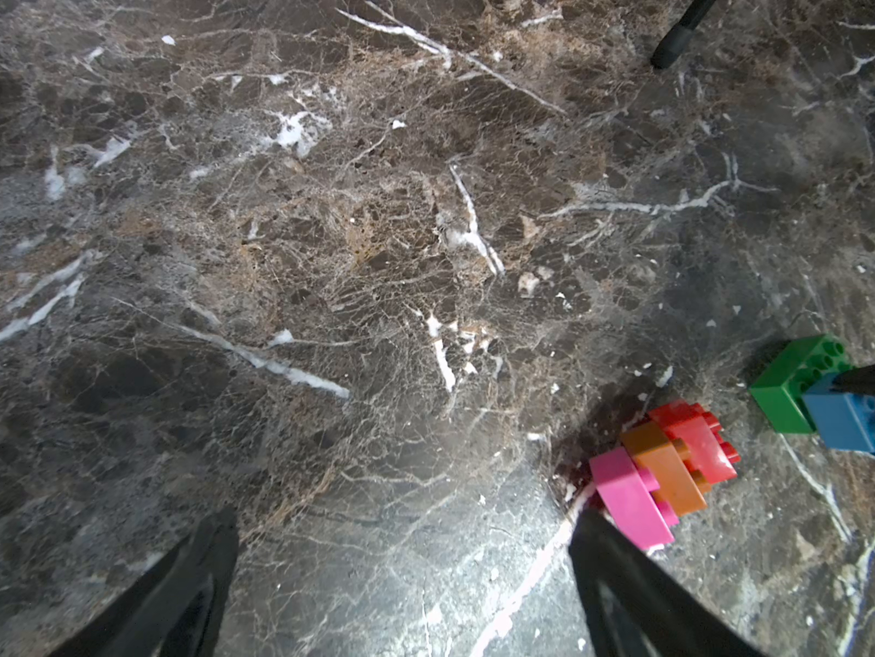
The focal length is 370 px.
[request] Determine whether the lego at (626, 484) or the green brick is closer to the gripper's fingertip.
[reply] The lego — that one's closer.
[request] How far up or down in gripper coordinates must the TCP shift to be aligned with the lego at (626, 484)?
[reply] Shift 5.6 cm down.
